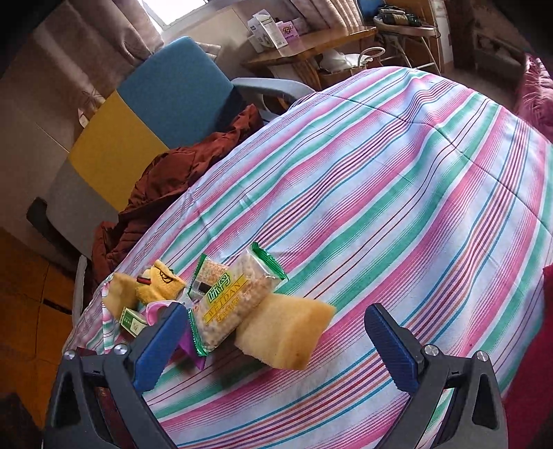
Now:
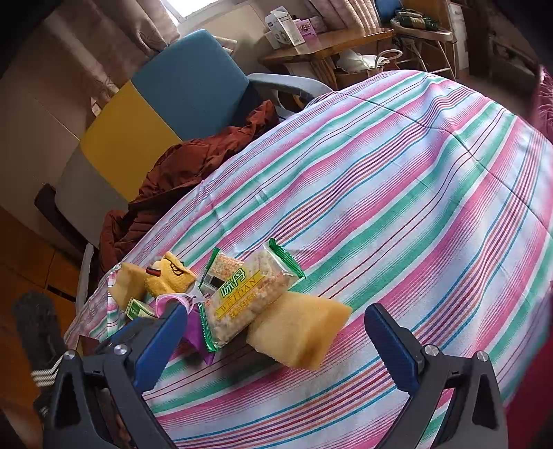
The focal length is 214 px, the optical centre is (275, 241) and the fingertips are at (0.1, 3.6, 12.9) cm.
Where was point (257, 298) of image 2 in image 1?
[242, 301]
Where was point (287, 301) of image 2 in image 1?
[271, 302]
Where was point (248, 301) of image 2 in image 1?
[233, 305]
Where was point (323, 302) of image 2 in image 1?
[306, 303]
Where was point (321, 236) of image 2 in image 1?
[305, 237]
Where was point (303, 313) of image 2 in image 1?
[287, 314]
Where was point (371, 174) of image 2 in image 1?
[353, 173]
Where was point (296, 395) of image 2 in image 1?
[287, 396]
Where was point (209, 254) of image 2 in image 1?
[196, 260]
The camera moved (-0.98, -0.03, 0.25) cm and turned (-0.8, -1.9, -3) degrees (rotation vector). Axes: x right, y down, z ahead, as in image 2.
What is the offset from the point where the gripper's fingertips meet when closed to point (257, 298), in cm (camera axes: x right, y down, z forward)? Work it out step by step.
Match in image 1: (242, 301)
Lens distortion: too large to triangulate
Depth ≈ 16.9 cm
Right of the camera = (x - centre x) * depth / focal length = (257 - 275) * 16.9 / 214 = -1.4 cm
Down from the camera = (y - centre y) * depth / focal length = (298 - 241) * 16.9 / 214 = 4.5 cm
Offset = (right, down, depth) - fingertips = (-1.4, 4.5, 16.9) - (0.1, 3.6, 12.9) = (-1.5, 0.9, 4.0) cm
Is that point where the fingertips would close? no
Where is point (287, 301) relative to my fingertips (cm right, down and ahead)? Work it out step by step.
Match in image 1: (271, 302)
Lens distortion: too large to triangulate
Depth ≈ 16.2 cm
Right of the camera = (x - centre x) * depth / focal length = (287 - 275) * 16.2 / 214 = 0.9 cm
Down from the camera = (y - centre y) * depth / focal length = (301 - 241) * 16.2 / 214 = 4.5 cm
Offset = (right, down, depth) - fingertips = (0.9, 4.5, 16.2) - (0.1, 3.6, 12.9) = (0.8, 0.9, 3.3) cm
Is that point where the fingertips would close? no
